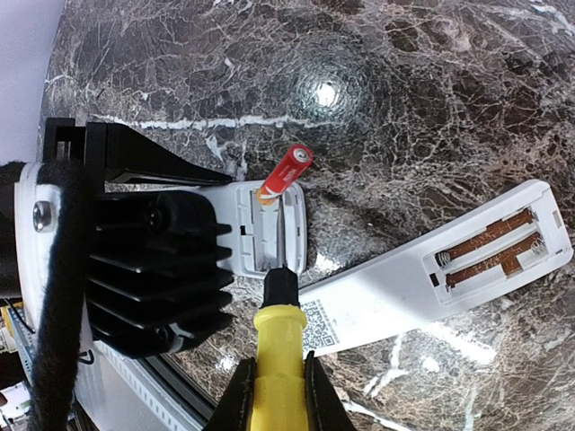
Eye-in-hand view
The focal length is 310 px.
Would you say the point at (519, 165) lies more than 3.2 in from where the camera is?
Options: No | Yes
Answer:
Yes
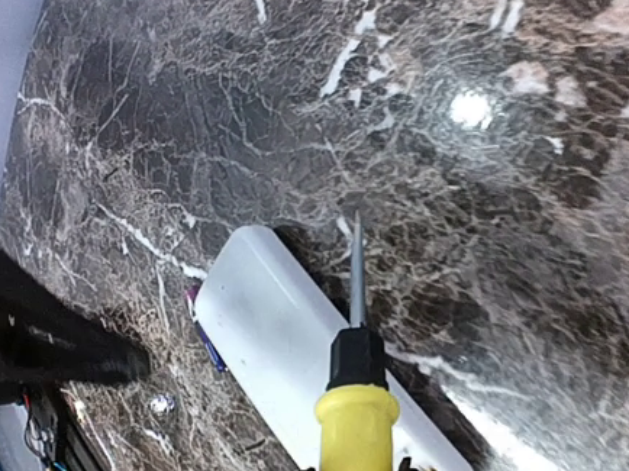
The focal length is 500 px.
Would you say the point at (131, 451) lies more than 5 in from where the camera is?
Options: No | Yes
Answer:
Yes
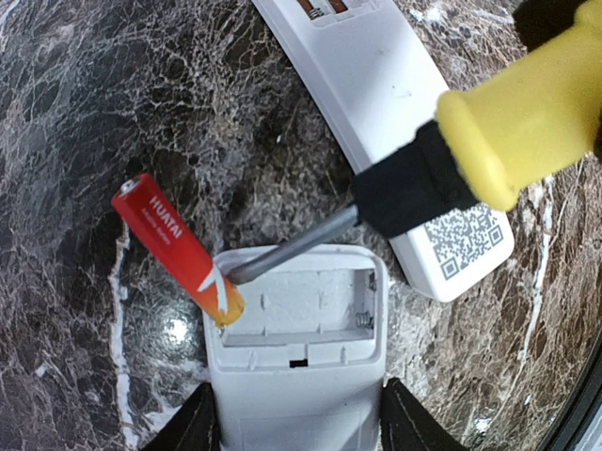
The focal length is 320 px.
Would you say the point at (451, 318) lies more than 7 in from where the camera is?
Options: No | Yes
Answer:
No
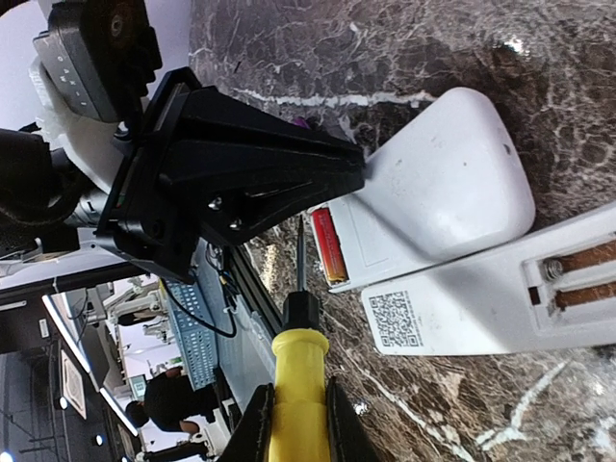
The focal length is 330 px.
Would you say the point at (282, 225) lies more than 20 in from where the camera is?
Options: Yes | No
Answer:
No
